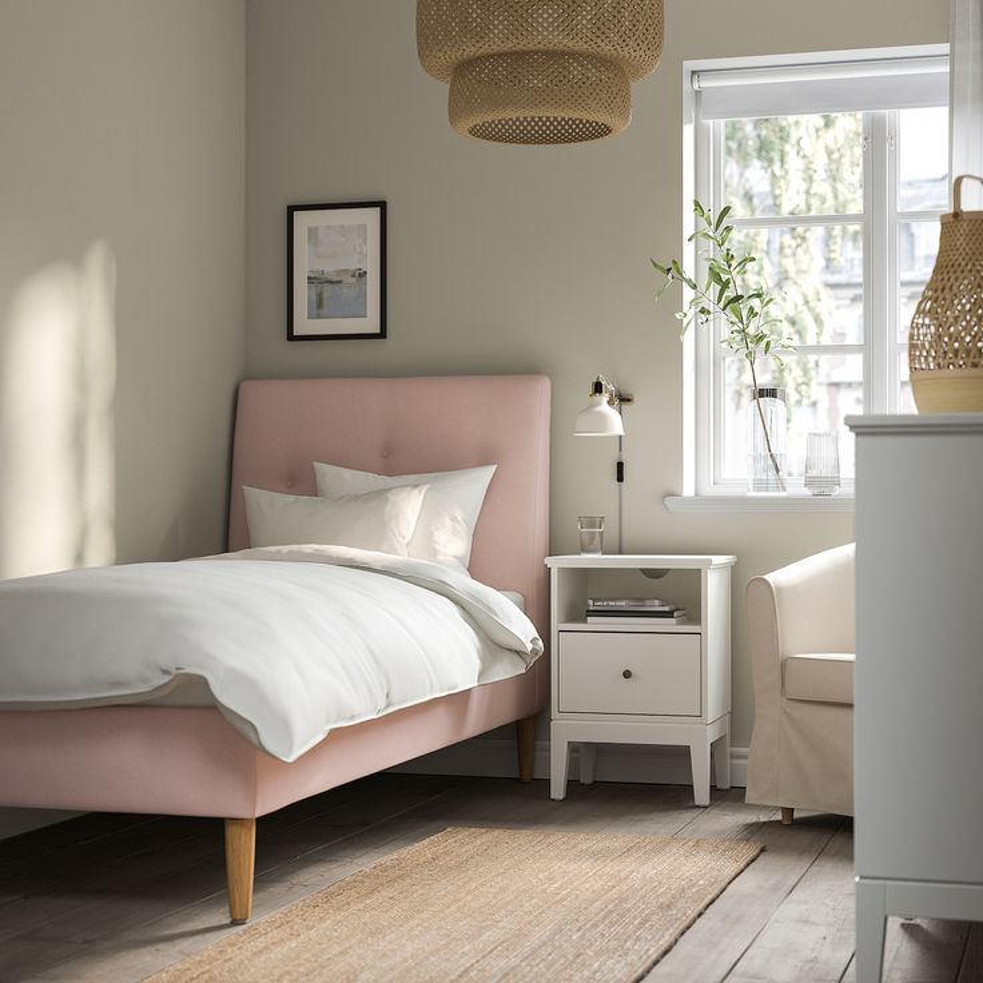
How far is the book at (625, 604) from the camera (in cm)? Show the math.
Opposite edges: (587, 604), (672, 605)
Physical span ≈ 24.9 cm
Apparent span = √((672 − 587)² + (605 − 604)²) = 85 px
Focal length ≈ 1430 px
Distance from the camera = focal length × physical span ÷ apparent span = 1430 × 24.9 ÷ 85 = 418.9 cm
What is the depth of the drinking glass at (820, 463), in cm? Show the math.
Opposite edges: (822, 432), (822, 494)
Physical span ≈ 19.5 cm
Apparent span = 494 − 432 = 62 px
Distance from the camera = focal length × physical span ÷ apparent span = 1430 × 19.5 ÷ 62 = 449.8 cm
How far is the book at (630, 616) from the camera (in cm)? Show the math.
Opposite edges: (586, 616), (686, 616)
Physical span ≈ 29.2 cm
Apparent span = 686 − 586 = 100 px
Distance from the camera = focal length × physical span ÷ apparent span = 1430 × 29.2 ÷ 100 = 417.6 cm
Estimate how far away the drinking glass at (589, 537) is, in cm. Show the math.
Opposite edges: (591, 515), (591, 554)
Physical span ≈ 12.1 cm
Apparent span = 554 − 515 = 39 px
Distance from the camera = focal length × physical span ÷ apparent span = 1430 × 12.1 ÷ 39 = 443.7 cm
